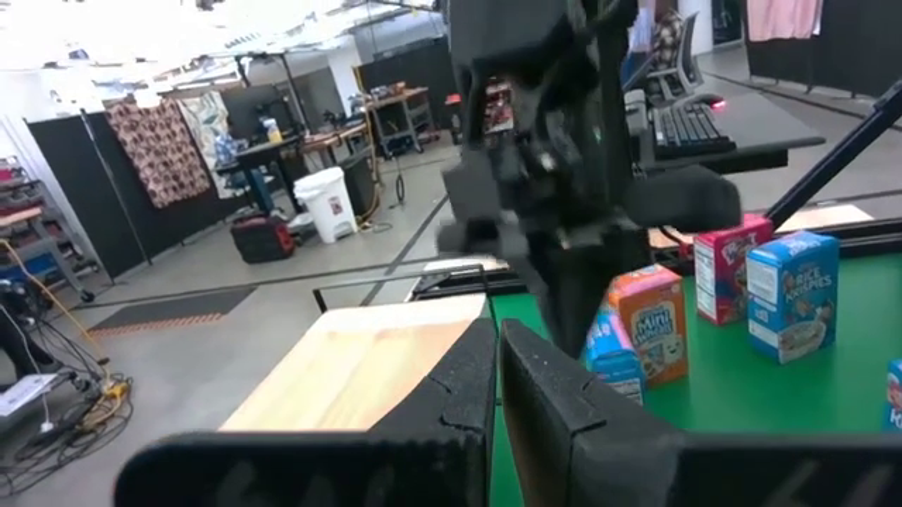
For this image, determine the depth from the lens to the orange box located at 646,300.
around 45.7 centimetres
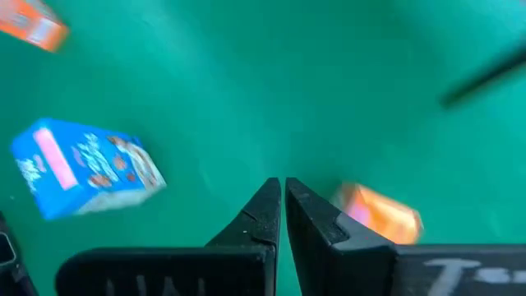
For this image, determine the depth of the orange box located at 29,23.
around 33.0 centimetres
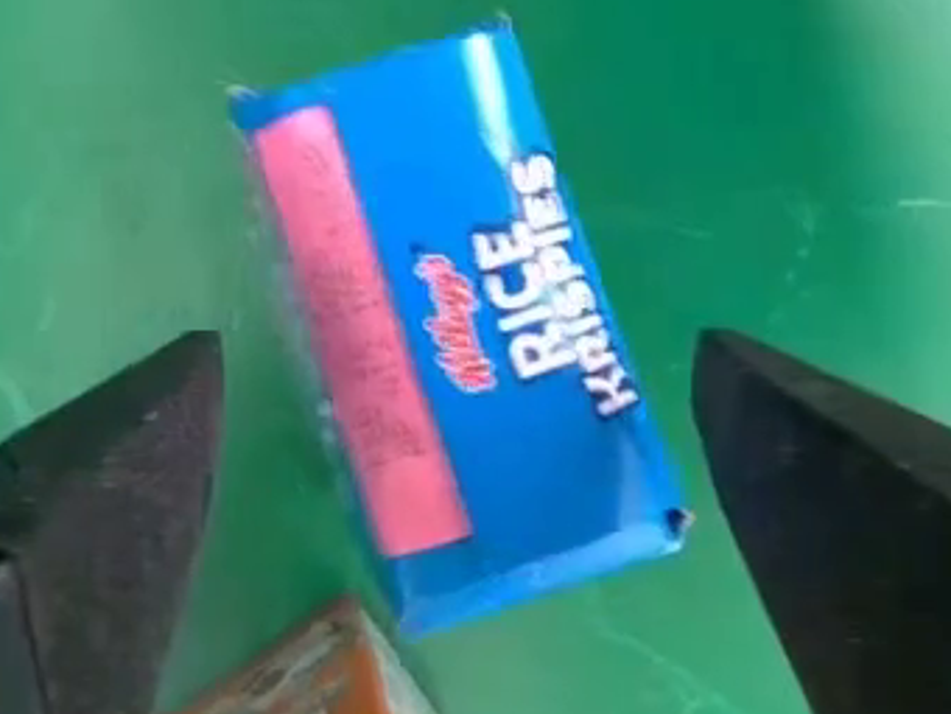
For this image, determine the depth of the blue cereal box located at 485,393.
around 11.0 centimetres
